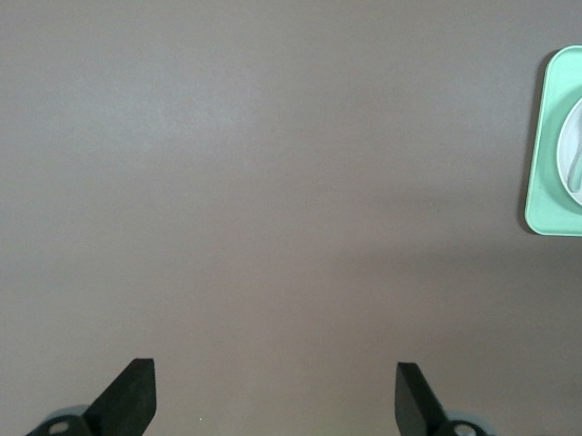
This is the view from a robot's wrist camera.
The distance separating the tray at (542, 164) and the point at (402, 151) is roughly 206 mm.
The range from the camera to the point at (271, 422) is 670 mm.
The image puts the tray at (542, 164) at a depth of 586 mm.
distance from the point at (426, 371) to the point at (162, 11) is roughly 669 mm
The actual distance between the point at (464, 133) and the point at (163, 107) is close to 435 mm.
The Euclidean distance from the point at (501, 231) to the point at (271, 422) measures 481 mm.
